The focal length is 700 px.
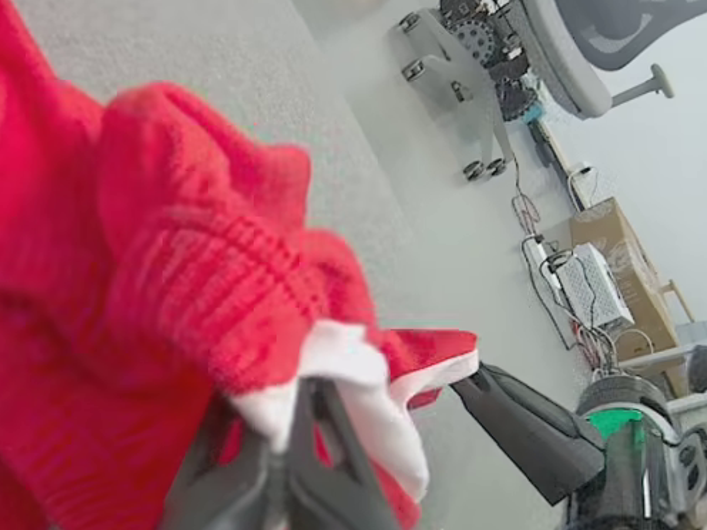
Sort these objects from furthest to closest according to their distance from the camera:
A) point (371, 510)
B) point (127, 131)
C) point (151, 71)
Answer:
point (151, 71) > point (127, 131) > point (371, 510)

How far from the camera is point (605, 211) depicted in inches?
125.49

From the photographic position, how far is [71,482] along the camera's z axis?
0.142 m

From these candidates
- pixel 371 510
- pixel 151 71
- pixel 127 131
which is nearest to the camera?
pixel 371 510

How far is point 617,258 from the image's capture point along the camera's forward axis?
112.98 inches

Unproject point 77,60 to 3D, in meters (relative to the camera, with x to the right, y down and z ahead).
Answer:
(-0.097, -0.072, 0.242)

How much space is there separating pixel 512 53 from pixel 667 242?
156.1 centimetres

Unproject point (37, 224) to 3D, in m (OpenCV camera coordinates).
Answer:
(-0.066, -0.009, 0.140)

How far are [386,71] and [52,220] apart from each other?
2.015 meters

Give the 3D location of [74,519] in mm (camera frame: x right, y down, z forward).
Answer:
(-62, 56, 143)

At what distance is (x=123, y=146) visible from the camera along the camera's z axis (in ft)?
0.419

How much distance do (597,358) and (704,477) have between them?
2.460 m

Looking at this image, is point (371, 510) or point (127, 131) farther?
point (127, 131)

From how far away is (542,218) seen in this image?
2.953 m

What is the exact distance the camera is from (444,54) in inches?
91.55

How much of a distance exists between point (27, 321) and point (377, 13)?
2.299 m

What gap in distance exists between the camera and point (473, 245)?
6.722 ft

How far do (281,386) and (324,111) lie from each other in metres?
0.380

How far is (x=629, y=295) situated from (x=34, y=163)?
283.2 cm

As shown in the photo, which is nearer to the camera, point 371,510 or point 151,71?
point 371,510

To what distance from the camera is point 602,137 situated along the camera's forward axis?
348.0cm

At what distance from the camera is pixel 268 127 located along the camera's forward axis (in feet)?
1.194
